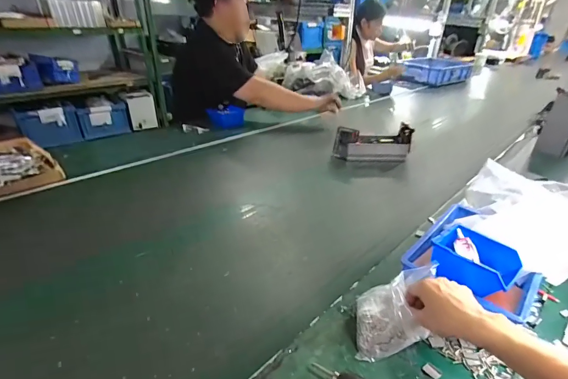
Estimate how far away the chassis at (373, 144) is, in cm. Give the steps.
Edges: (334, 142), (411, 142)
Actual span ≈ 28.4 cm
Span in pixels = 411 − 334 = 77 px
Focal length ≈ 340 px
Depth = focal length × actual span ÷ span in pixels = 340 × 28.4 ÷ 77 = 125.4 cm
